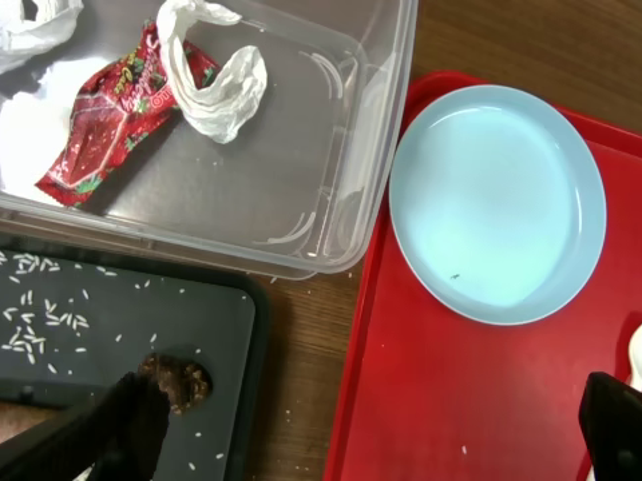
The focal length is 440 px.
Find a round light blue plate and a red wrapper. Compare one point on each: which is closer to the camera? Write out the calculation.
Round light blue plate: pixel (496, 191), depth ≈ 34.9 cm
Red wrapper: pixel (125, 104), depth ≈ 27.2 cm
Compare the depths: 27.2 < 34.9
Answer: red wrapper
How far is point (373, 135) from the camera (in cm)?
24.1
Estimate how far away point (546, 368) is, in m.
0.346
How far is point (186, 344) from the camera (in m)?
0.282
